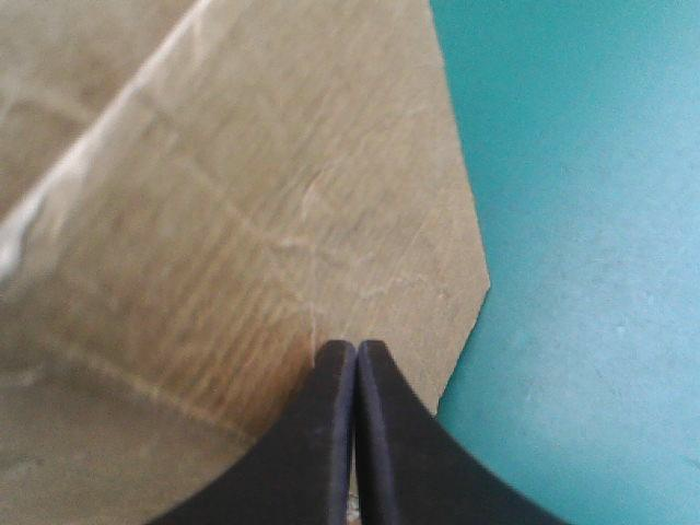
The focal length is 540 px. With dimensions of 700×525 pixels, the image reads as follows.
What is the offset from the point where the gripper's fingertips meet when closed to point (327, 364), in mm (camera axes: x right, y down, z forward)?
(-5, -7, -18)

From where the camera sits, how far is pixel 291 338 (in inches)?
4.29

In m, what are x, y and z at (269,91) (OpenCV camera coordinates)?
(-0.012, -0.022, 0.083)

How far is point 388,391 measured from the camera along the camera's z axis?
0.311ft

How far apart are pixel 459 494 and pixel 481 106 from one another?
9.07 inches

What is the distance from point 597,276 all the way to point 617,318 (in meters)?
0.018

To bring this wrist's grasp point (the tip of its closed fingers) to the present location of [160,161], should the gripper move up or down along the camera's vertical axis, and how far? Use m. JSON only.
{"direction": "up", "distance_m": 0.042}

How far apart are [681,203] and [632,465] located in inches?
4.03

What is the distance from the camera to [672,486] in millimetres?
188

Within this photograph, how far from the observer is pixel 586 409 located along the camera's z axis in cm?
20.6

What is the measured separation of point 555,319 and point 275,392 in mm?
149

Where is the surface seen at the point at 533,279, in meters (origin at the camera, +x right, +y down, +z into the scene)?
(0.078, 0.018, 0.230)

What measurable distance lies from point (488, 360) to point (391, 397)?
14.5 centimetres

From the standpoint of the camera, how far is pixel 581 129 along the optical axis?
244 millimetres

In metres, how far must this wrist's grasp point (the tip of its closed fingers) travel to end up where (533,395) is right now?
0.121

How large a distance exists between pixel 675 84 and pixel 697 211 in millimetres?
59

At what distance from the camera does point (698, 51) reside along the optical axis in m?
0.234

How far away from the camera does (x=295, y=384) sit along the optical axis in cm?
11.7

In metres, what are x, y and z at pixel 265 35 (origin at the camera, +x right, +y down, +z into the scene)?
(-0.012, -0.029, 0.079)

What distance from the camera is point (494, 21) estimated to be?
282 mm

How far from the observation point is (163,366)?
83 mm

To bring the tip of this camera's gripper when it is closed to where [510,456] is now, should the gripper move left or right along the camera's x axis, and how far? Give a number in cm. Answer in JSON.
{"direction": "right", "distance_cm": 6.1}
